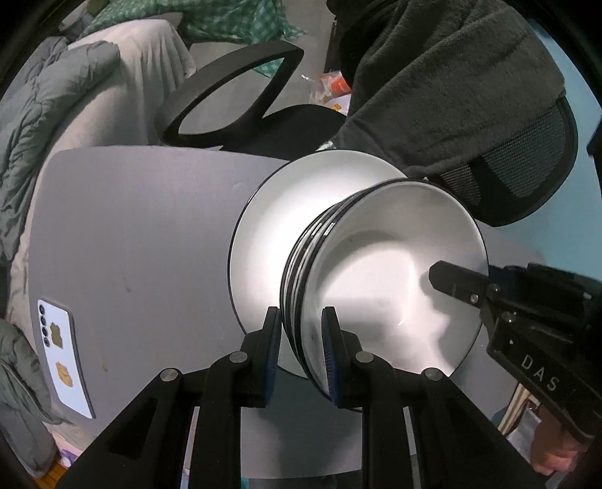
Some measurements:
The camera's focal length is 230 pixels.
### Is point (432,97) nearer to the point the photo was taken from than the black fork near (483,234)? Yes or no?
I can't see the black fork here.

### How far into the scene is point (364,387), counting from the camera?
about 0.067 meters

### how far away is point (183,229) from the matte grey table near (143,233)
about 0.041 meters

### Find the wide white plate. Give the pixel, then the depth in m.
(286,211), 0.155 meters

